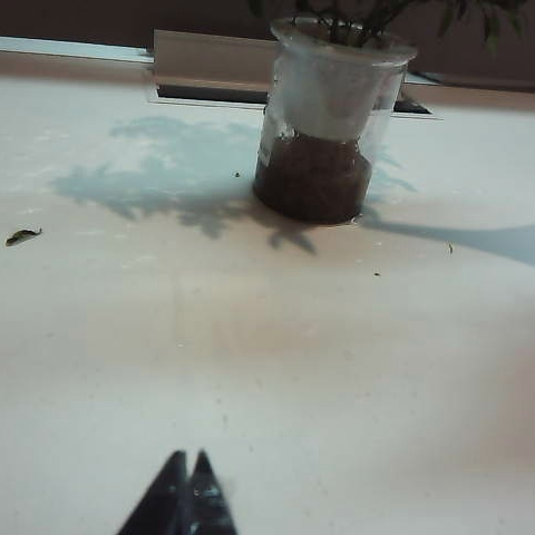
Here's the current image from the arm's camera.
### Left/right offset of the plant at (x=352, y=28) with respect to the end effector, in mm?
88 mm right.

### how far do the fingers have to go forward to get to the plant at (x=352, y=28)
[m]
About 0.343 m.

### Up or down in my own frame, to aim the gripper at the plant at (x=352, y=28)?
Up.

